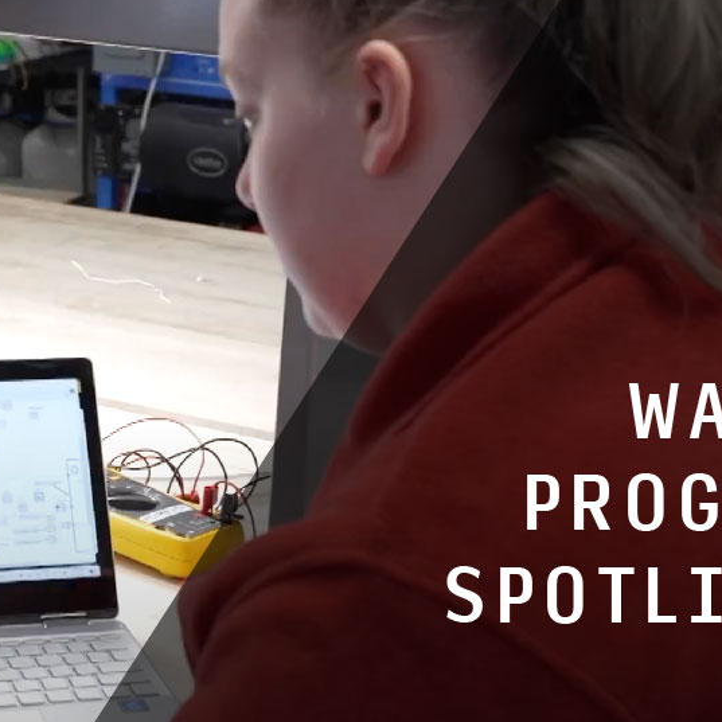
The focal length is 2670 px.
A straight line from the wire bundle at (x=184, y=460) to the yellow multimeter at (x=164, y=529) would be 0.2 metres long.
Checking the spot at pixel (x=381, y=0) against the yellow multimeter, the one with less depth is the spot at pixel (x=381, y=0).
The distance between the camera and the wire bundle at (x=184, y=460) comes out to 2.3 metres.
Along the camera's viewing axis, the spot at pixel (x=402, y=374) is 1.5 metres out.
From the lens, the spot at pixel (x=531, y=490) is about 1.4 metres away.
